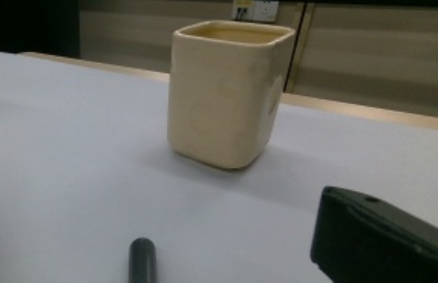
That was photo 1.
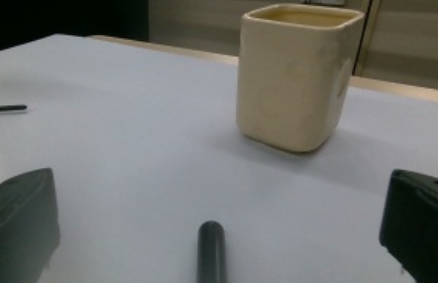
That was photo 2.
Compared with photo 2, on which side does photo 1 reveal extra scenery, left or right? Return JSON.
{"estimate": "right"}
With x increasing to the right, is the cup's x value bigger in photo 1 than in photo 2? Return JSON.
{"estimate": "no"}
